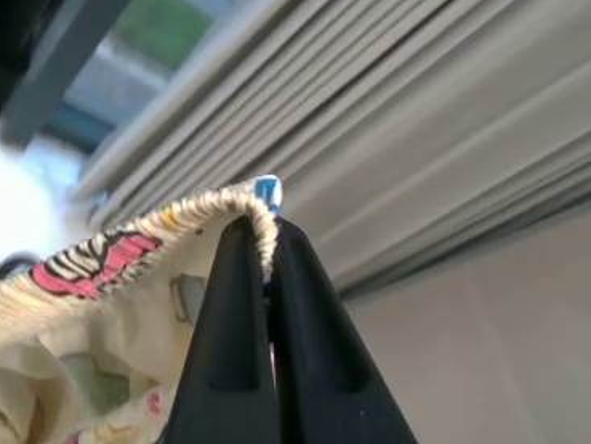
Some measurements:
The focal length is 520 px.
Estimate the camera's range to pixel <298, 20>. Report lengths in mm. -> 903 mm from the camera.
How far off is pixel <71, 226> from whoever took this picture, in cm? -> About 114.5 cm.
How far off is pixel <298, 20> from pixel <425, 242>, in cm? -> About 81.1 cm.
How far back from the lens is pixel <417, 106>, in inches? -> Approximately 42.9 in.
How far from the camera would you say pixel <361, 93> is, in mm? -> That's 1028 mm.
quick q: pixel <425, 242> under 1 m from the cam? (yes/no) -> no
